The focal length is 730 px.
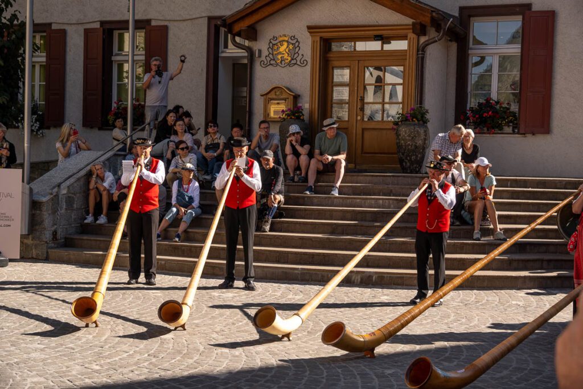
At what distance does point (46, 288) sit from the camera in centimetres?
866

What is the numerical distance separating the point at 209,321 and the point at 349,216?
4741 millimetres

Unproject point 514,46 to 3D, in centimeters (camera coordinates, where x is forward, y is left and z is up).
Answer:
(1414, -430, 284)

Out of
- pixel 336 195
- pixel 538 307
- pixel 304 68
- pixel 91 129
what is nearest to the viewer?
pixel 538 307

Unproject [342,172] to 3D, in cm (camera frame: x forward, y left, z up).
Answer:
(1205, -84, 36)

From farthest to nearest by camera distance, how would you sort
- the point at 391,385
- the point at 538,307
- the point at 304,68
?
1. the point at 304,68
2. the point at 538,307
3. the point at 391,385

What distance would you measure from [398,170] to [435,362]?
8392mm

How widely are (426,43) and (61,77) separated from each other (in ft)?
28.9

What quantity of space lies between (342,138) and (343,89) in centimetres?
217

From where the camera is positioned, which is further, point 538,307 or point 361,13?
point 361,13

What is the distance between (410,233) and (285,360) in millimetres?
5447

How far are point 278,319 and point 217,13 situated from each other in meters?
11.3

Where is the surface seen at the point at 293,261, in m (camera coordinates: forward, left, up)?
(10.21, -0.03, -0.93)

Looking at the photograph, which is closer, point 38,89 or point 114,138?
point 114,138

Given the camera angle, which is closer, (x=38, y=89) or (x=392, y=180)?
(x=392, y=180)

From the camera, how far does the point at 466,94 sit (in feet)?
47.0

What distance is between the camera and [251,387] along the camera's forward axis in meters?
4.99

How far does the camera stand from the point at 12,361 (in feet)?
17.9

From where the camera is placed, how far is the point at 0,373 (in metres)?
5.12

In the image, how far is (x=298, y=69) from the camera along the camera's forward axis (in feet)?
46.2

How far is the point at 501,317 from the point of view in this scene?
7504 millimetres

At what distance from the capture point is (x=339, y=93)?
14.4 m

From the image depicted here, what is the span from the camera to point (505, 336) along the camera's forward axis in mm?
6617
